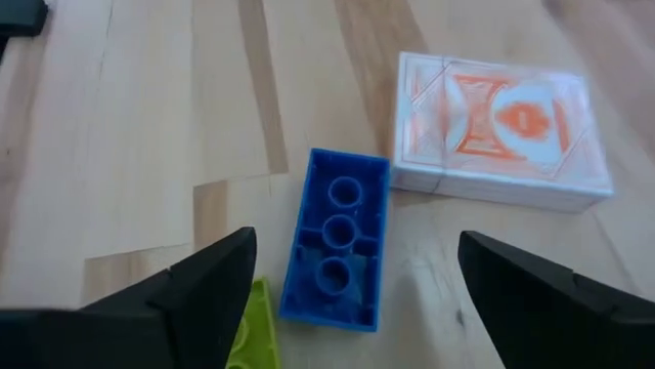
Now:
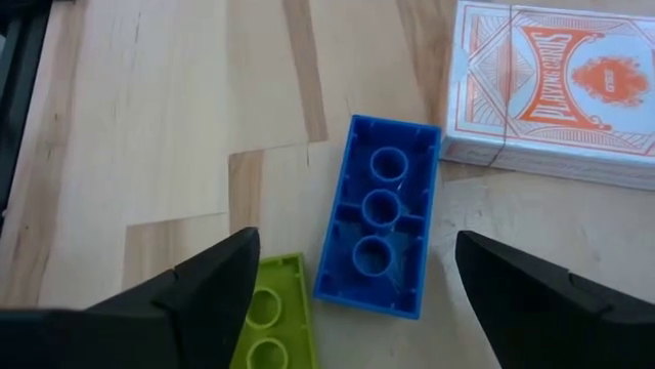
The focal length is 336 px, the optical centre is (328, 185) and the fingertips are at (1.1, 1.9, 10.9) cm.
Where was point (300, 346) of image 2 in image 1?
[266, 365]
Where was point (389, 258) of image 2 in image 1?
[348, 277]
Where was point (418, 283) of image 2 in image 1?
[375, 299]
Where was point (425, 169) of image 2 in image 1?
[377, 196]
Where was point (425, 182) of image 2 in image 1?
[378, 207]
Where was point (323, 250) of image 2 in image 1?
[288, 272]
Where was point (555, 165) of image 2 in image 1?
[486, 191]
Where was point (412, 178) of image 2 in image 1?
[367, 204]
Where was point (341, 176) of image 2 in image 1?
[302, 204]
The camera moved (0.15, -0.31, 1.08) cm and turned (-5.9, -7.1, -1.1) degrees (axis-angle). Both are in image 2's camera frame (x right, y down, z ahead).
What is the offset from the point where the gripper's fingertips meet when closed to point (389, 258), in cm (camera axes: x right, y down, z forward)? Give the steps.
Match in image 1: (348, 277)
Lens distortion: small
With the camera's turn undone = (348, 277) rotated by (5.9, 7.1, 1.1) degrees = (388, 242)
Disparity in y = 242 - 258 = -16 px
Pixels from centre = 242 - 185 = 57 px
Depth = (focal length * move down - pixels from centre * move ahead) / disparity = (336 * (-0.31) - 57 * 1.08) / (-16) = (-104.16 - 61.56) / (-16) = -165.72 / (-16) = 10.4 cm
Right of the camera = (x - centre x) * depth / focal length = (389 - 328) * 10.4 / 336 = 1.9 cm
Down from the camera = (y - centre y) * depth / focal length = (258 - 185) * 10.4 / 336 = 2.3 cm
From the fingertips = (right, down, depth) - fingertips = (1.9, 2.3, 10.4) - (1.1, 1.9, 10.9) = (0.8, 0.4, -0.5) cm
Between the fingers? yes
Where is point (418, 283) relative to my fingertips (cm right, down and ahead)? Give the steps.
Match in image 1: (375, 299)
Lens distortion: small
With the camera's turn undone = (375, 299) rotated by (5.9, 7.1, 1.1) degrees = (415, 265)
Disparity in y = 265 - 283 = -18 px
Pixels from centre = 265 - 185 = 80 px
Depth = (focal length * move down - pixels from centre * move ahead) / disparity = (336 * (-0.31) - 80 * 1.08) / (-18) = (-104.16 - 86.4) / (-18) = -190.56 / (-18) = 10.6 cm
Right of the camera = (x - centre x) * depth / focal length = (418 - 328) * 10.6 / 336 = 2.8 cm
Down from the camera = (y - centre y) * depth / focal length = (283 - 185) * 10.6 / 336 = 3.1 cm
From the fingertips = (right, down, depth) - fingertips = (2.8, 3.1, 10.6) - (1.1, 1.9, 10.9) = (1.7, 1.2, -0.3) cm
Between the fingers? maybe
